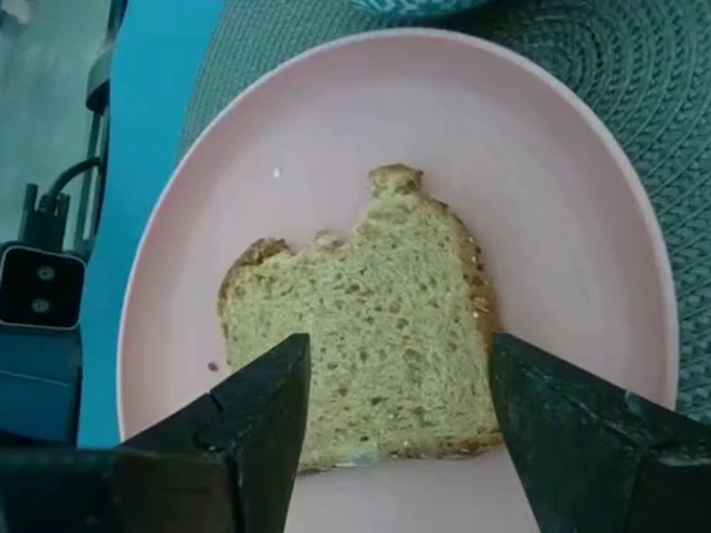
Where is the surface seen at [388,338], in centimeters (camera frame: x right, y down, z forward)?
(1.0, 2.2, 14.7)

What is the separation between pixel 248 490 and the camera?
0.064m

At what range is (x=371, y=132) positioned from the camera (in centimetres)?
17.4

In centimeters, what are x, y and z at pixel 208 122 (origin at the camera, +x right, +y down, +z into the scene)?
(-7.7, -7.6, 24.9)

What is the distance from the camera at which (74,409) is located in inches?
10.74

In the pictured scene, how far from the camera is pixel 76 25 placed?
97.24 inches

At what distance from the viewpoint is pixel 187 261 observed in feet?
0.681

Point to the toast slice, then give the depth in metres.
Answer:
[374,333], 0.151 metres

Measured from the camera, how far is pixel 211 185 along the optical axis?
203mm

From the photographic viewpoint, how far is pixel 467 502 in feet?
0.443

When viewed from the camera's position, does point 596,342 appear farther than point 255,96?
No

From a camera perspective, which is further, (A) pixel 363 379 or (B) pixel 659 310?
(A) pixel 363 379

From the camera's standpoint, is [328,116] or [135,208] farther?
[135,208]

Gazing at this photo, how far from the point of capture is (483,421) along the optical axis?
125mm

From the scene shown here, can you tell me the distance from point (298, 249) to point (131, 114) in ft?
0.606

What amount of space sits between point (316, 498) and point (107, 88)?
30.0 centimetres

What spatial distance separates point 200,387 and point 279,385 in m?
0.137

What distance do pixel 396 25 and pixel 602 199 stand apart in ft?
0.347
